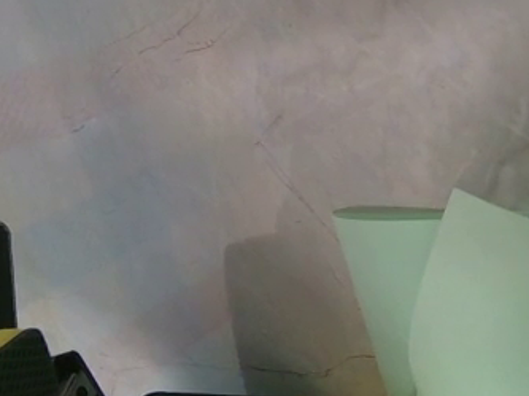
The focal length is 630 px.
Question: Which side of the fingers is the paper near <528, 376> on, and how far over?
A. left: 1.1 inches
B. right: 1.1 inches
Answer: B

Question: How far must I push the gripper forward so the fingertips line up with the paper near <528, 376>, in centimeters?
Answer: 0.5 centimeters

